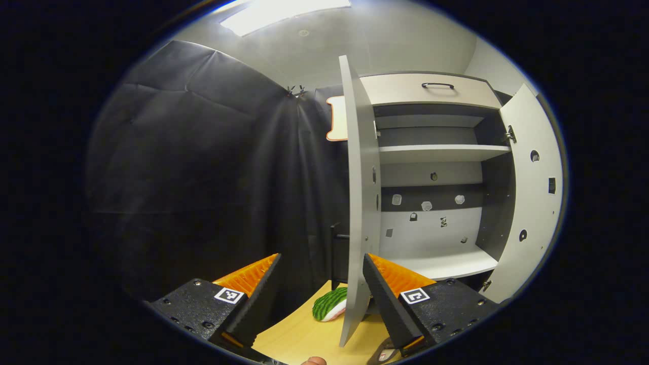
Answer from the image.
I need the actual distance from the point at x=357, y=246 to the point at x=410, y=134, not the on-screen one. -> approximately 587mm
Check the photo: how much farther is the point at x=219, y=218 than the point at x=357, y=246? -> approximately 315mm
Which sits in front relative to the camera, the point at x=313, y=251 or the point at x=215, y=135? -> the point at x=215, y=135
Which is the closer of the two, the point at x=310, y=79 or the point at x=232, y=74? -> the point at x=232, y=74
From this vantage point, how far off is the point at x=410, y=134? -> approximately 567mm
